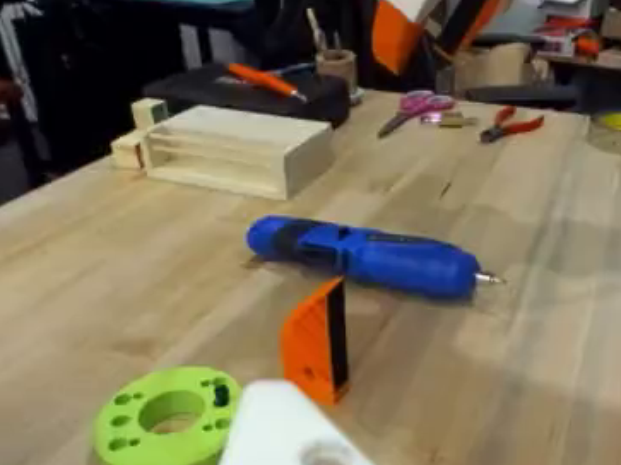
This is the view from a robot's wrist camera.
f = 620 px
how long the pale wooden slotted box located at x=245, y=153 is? 208 mm
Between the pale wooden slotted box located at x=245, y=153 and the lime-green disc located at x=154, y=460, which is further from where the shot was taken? the pale wooden slotted box
